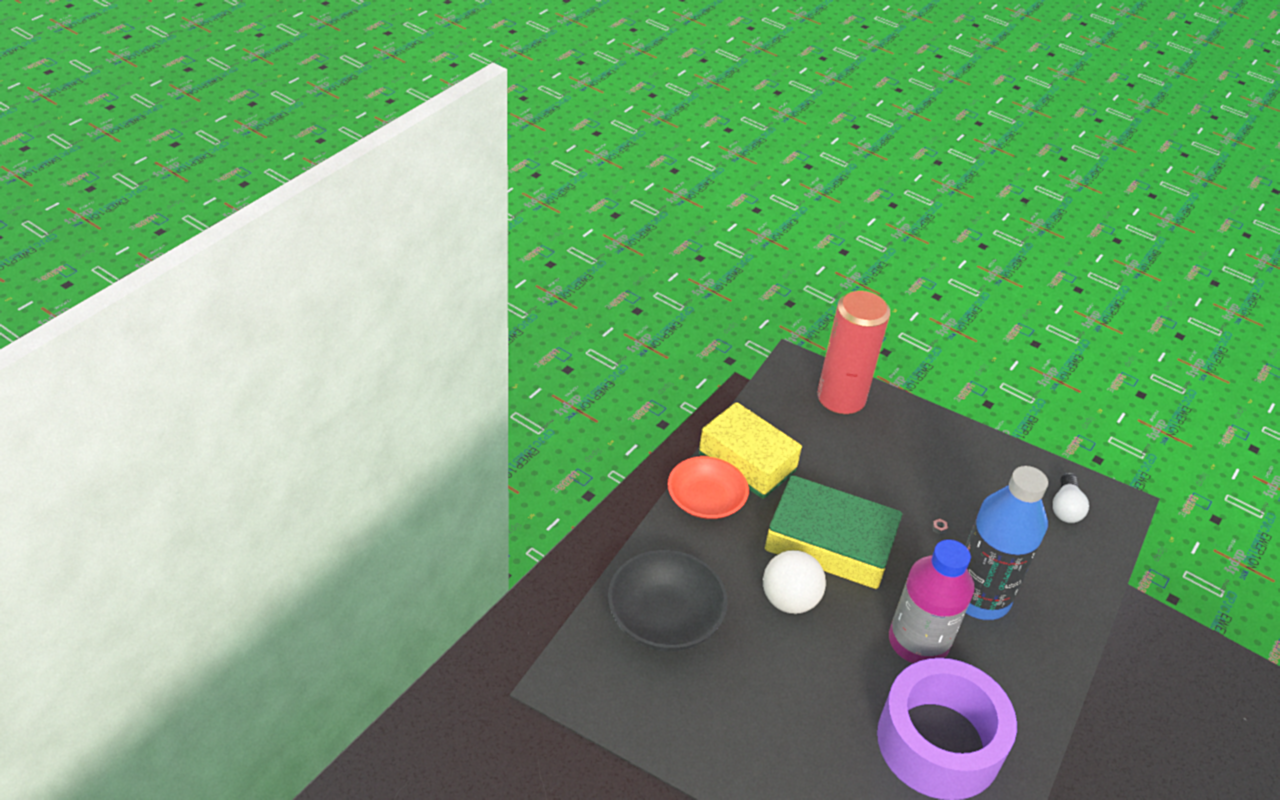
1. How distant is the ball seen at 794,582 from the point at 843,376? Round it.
0.3 meters.
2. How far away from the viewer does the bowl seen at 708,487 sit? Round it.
1.3 meters.
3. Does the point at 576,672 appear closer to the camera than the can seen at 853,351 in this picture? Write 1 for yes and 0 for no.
1
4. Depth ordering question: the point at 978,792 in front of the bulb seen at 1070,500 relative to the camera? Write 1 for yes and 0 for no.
1
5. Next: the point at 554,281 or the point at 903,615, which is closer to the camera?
The point at 903,615.
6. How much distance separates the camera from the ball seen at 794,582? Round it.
1.2 meters.
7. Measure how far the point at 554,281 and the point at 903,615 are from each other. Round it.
1.7 meters.
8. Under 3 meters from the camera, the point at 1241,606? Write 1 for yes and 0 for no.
1
